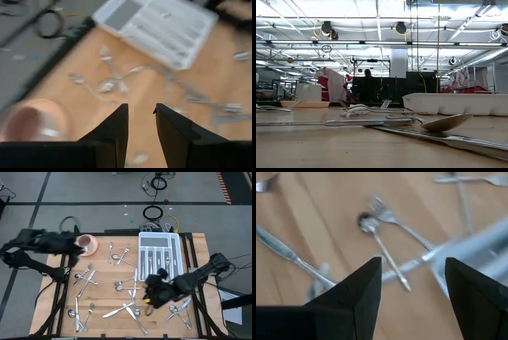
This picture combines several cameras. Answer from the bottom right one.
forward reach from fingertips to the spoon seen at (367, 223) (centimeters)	26.2
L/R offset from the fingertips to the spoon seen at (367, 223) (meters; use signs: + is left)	0.064
